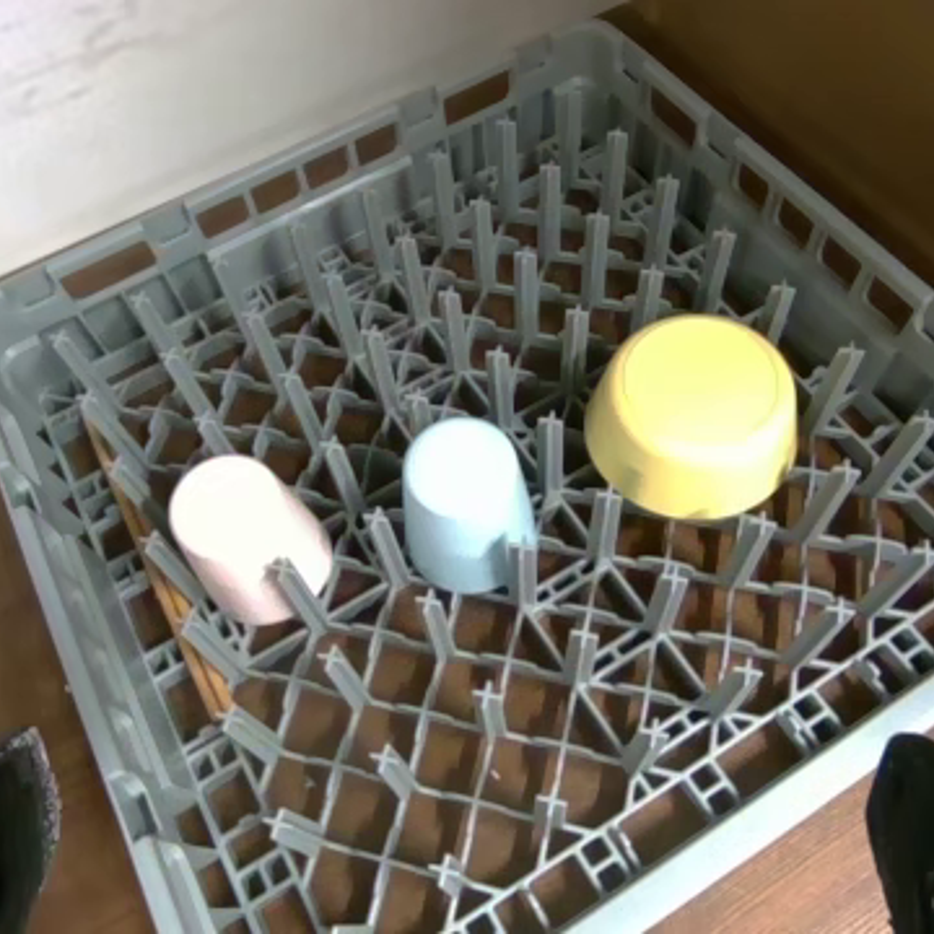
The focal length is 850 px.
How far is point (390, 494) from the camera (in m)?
0.52
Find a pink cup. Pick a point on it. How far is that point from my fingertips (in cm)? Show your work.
Where the fingertips would meet: at (447, 775), depth ≈ 9.5 cm
Pink cup: at (239, 520), depth ≈ 41.6 cm
Forward = object depth - fingertip depth = 41.6 - 9.5 = 32.1 cm
Right of the fingertips ≈ -10.3 cm
Down from the fingertips ≈ -0.8 cm
Straight-line distance = sqrt(forward^2 + right^2 + down^2) = sqrt(32.1^2 + (-10.3)^2 + (-0.8)^2) = 33.7 cm
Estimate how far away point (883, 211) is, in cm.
60.8
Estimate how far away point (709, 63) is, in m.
0.69
